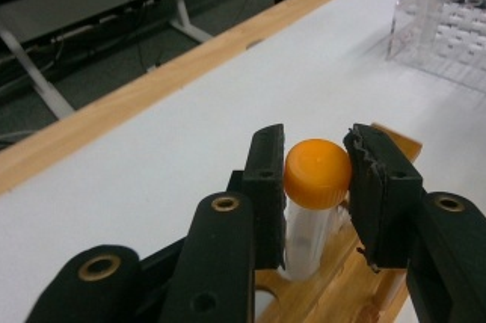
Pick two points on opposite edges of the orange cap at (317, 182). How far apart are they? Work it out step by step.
Actual size ≈ 1.9 cm
Opposite edges: (317, 139), (317, 209)
Size in the image = 209 - 139 = 70 px
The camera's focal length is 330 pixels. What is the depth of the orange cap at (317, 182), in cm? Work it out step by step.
Depth = focal length · actual size / size in the image = 330 · 1.9 / 70 = 9.0 cm
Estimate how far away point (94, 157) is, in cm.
33.0
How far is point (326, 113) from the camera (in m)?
0.355
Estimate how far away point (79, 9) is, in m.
1.463
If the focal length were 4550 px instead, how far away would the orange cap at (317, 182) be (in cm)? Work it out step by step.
Depth = focal length · actual size / size in the image = 4550 · 1.9 / 70 = 123.5 cm
